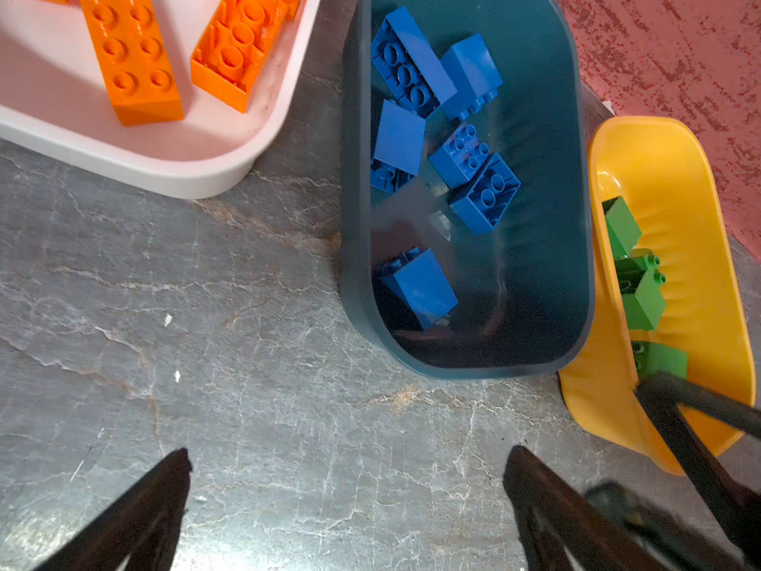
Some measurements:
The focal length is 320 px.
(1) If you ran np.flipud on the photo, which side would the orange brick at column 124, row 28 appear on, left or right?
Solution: left
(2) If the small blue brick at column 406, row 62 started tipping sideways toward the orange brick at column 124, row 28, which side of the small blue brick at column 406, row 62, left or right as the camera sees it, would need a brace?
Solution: left
